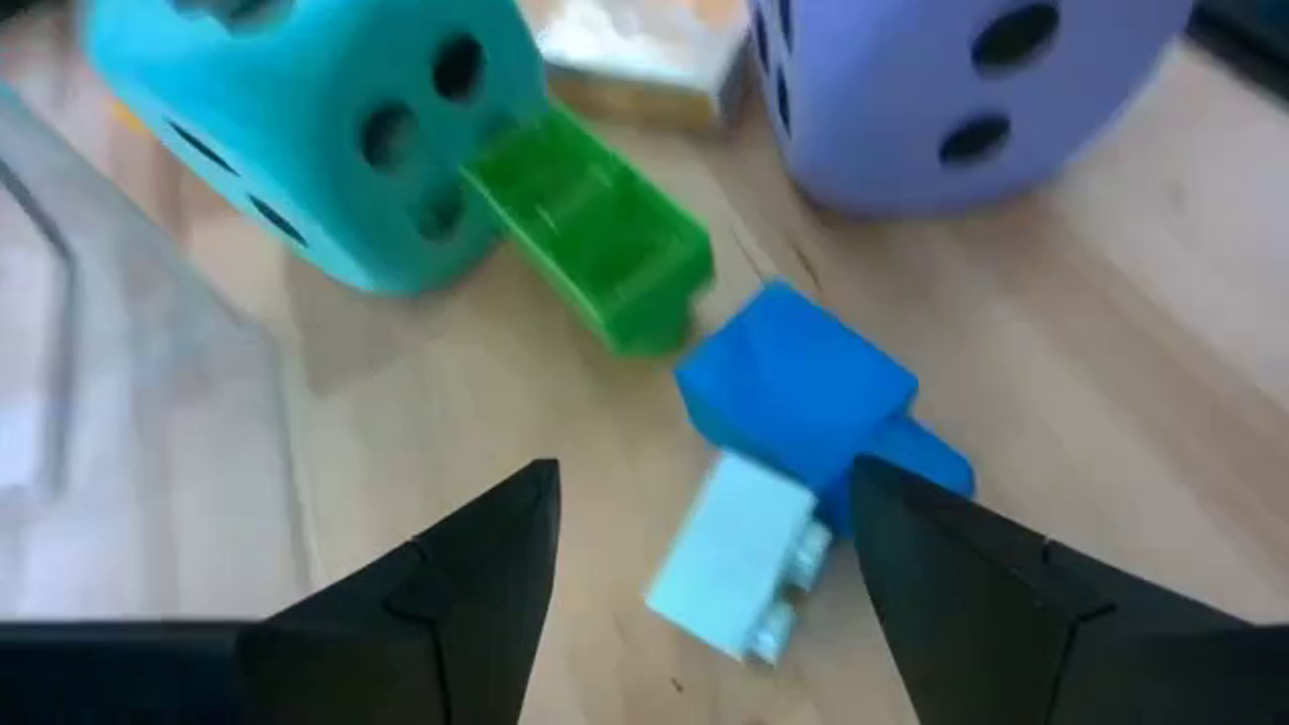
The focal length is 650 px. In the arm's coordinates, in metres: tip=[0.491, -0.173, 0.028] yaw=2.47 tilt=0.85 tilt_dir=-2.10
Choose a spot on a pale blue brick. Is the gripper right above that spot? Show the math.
Pale blue brick: pixel (736, 558)
Spot straight below the gripper: (715, 502)
Offset right in the picture ≈ 0.004 m
Offset up in the picture ≈ -0.011 m
Picture right, in the arm's axes = (cos(yaw), sin(yaw)) = (cos(2.47), sin(2.47)) = (-0.783, 0.622)
Picture up, in the arm's axes = (-sin(yaw), cos(yaw)) = (-0.622, -0.783)
Move = offset right · picture right + offset up · picture up = 0.004 · (-0.783, 0.622) + (-0.011) · (-0.622, -0.783) = (0.004, 0.011) m
New position = tip + move = (0.491, -0.173) + (0.004, 0.011) = (0.495, -0.162) m
Length of the move = √(0.004² + 0.011²) = 0.012 m
Lined up (within 0.02 m)? 0.012 < 0.02, so yes
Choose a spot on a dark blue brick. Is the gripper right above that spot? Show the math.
Dark blue brick: pixel (792, 393)
Spot straight below the gripper: (715, 502)
Offset right in the picture ≈ 0.016 m
Offset up in the picture ≈ 0.020 m
Picture right, in the arm's axes = (cos(yaw), sin(yaw)) = (cos(2.47), sin(2.47)) = (-0.783, 0.622)
Picture up, in the arm's axes = (-sin(yaw), cos(yaw)) = (-0.622, -0.783)
Move = offset right · picture right + offset up · picture up = 0.016 · (-0.783, 0.622) + 0.020 · (-0.622, -0.783) = (-0.025, -0.006) m
New position = tip + move = (0.491, -0.173) + (-0.025, -0.006) = (0.466, -0.179) m
Length of the move = √((-0.025)² + (-0.006)²) = 0.026 m
Lined up (within 0.02 m)? 0.026 ≥ 0.02, so no
